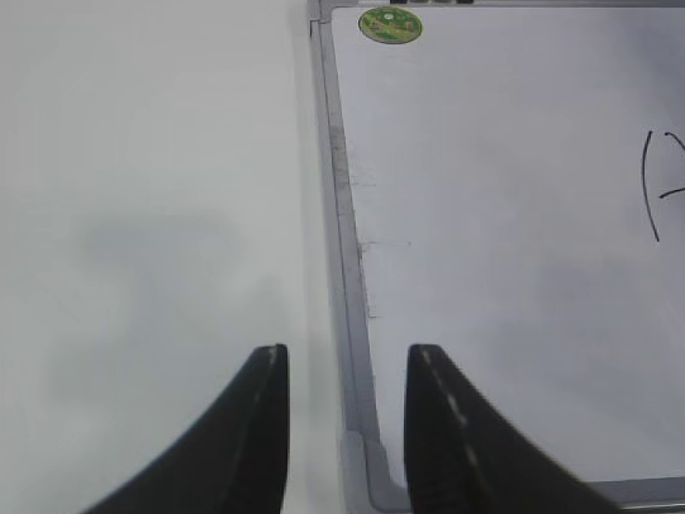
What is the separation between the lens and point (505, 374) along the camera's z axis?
346 mm

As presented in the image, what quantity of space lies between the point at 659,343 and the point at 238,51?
0.373m

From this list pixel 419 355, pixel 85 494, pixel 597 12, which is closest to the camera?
pixel 419 355

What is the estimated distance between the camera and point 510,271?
387mm

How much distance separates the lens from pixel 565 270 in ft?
1.279

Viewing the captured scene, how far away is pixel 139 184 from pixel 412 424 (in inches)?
13.67

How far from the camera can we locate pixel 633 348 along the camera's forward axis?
36.0 cm

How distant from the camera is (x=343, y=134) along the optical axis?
45.0cm

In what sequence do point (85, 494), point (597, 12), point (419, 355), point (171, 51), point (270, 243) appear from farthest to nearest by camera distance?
point (597, 12) > point (171, 51) > point (270, 243) > point (85, 494) > point (419, 355)

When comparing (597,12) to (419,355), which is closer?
(419,355)

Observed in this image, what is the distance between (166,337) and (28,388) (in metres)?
0.072

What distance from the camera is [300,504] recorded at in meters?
0.303

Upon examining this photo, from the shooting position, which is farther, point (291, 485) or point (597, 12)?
point (597, 12)

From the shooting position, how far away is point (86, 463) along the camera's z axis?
307mm

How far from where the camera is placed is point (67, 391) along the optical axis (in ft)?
1.076

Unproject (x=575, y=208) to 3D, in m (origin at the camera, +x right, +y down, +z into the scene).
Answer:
(0.156, -0.033, 0.421)

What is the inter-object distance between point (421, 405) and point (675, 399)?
0.299 meters

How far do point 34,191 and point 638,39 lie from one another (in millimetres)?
498

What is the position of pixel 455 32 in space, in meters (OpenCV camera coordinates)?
(0.097, -0.194, 0.532)

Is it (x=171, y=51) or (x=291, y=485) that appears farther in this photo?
(x=171, y=51)

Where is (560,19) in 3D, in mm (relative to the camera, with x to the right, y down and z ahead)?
(194, -212, 552)

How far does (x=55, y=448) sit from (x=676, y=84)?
51.1cm

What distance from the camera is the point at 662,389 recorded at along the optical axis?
34.7 cm
